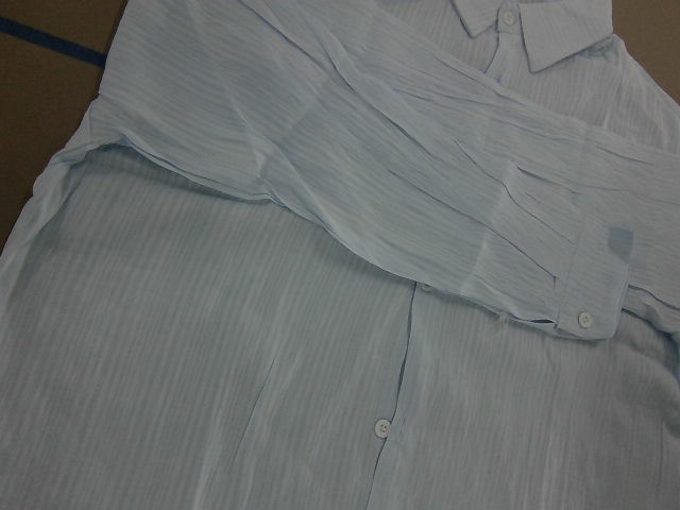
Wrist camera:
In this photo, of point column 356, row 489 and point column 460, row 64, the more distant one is point column 460, row 64.
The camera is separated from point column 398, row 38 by 40.0 centimetres.
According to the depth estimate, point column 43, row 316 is 29.2 centimetres from the camera.
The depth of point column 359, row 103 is 37.7 centimetres.
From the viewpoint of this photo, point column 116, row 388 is 29.8 centimetres away.
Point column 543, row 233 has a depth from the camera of 41.2 centimetres.
